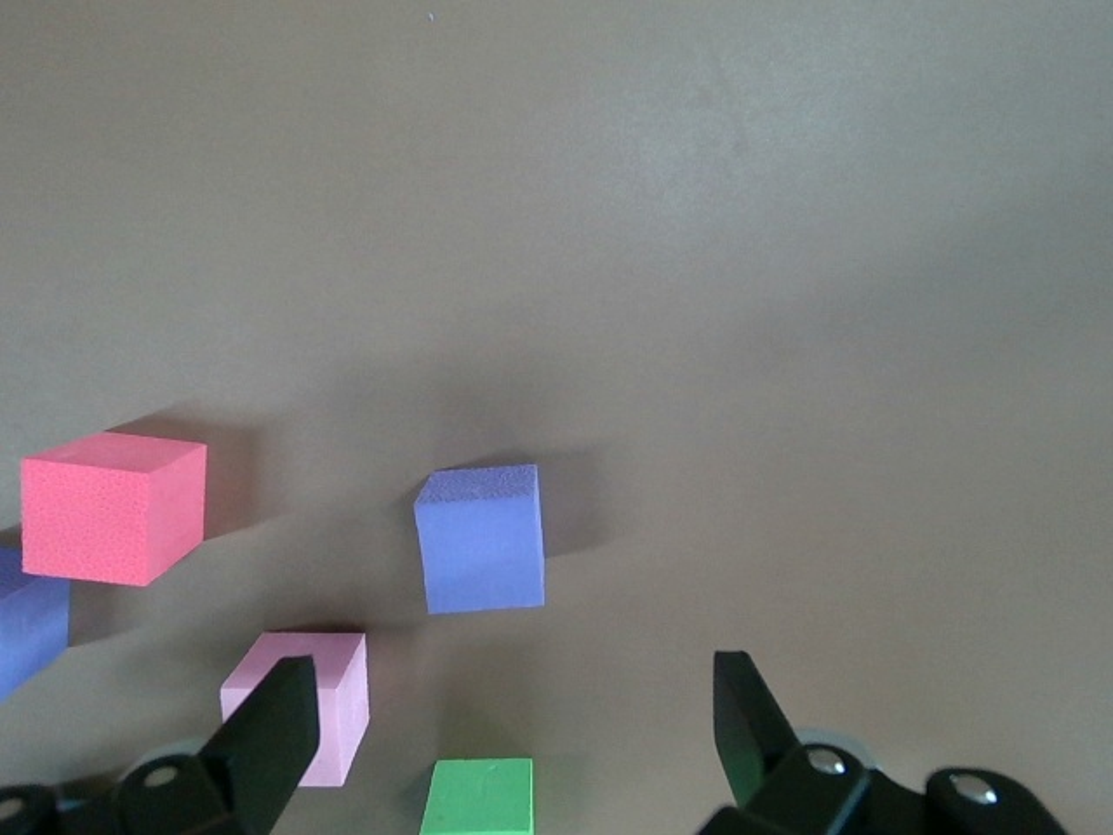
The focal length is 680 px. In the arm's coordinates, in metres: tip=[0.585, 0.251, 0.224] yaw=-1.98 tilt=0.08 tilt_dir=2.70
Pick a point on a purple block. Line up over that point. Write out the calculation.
Purple block: pixel (477, 517)
Spot straight below the gripper: (538, 448)
Gap right in the picture ≈ -0.030 m
Gap up in the picture ≈ -0.021 m
Picture right, in the arm's axes = (cos(yaw), sin(yaw)) = (cos(-1.98), sin(-1.98)) = (-0.398, -0.917)
Picture up, in the arm's axes = (-sin(yaw), cos(yaw)) = (0.917, -0.398)
Move = gap right × picture right + gap up × picture up = -0.030 × (-0.398, -0.917) + (-0.021) × (0.917, -0.398) = (-0.007, 0.036) m
Goal = tip + move = (0.585, 0.251) + (-0.007, 0.036) = (0.578, 0.287) m
Distance to move = √((-0.007)² + 0.036²) = 0.037 m
Lined up before moving (within 0.02 m)? 0.037 ≥ 0.02, so no
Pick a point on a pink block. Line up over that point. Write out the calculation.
Pink block: pixel (113, 503)
Spot straight below the gripper: (538, 448)
Gap right in the picture ≈ -0.207 m
Gap up in the picture ≈ -0.009 m
Picture right, in the arm's axes = (cos(yaw), sin(yaw)) = (cos(-1.98), sin(-1.98)) = (-0.398, -0.917)
Picture up, in the arm's axes = (-sin(yaw), cos(yaw)) = (0.917, -0.398)
Move = gap right × picture right + gap up × picture up = -0.207 × (-0.398, -0.917) + (-0.009) × (0.917, -0.398) = (0.074, 0.193) m
Goal = tip + move = (0.585, 0.251) + (0.074, 0.193) = (0.659, 0.444) m
Distance to move = √(0.074² + 0.193²) = 0.207 m
Lined up before moving (within 0.02 m)? 0.207 ≥ 0.02, so no
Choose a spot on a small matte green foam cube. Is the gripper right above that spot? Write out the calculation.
Small matte green foam cube: pixel (477, 795)
Spot straight below the gripper: (538, 448)
Gap right in the picture ≈ -0.041 m
Gap up in the picture ≈ -0.204 m
Picture right, in the arm's axes = (cos(yaw), sin(yaw)) = (cos(-1.98), sin(-1.98)) = (-0.398, -0.917)
Picture up, in the arm's axes = (-sin(yaw), cos(yaw)) = (0.917, -0.398)
Move = gap right × picture right + gap up × picture up = -0.041 × (-0.398, -0.917) + (-0.204) × (0.917, -0.398) = (-0.171, 0.119) m
Goal = tip + move = (0.585, 0.251) + (-0.171, 0.119) = (0.414, 0.370) m
Distance to move = √((-0.171)² + 0.119²) = 0.208 m
Lined up (within 0.02 m)? 0.208 ≥ 0.02, so no
